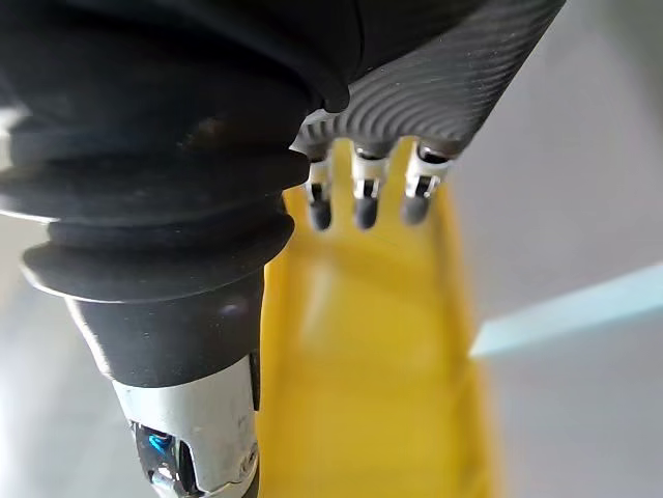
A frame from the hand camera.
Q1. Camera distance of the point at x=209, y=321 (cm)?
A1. 6

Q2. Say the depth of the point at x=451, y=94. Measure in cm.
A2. 8

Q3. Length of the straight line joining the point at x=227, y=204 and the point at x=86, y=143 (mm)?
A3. 20

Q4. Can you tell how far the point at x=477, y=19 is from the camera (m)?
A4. 0.06

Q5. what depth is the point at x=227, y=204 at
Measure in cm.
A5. 5

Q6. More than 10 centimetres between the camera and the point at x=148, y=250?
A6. no

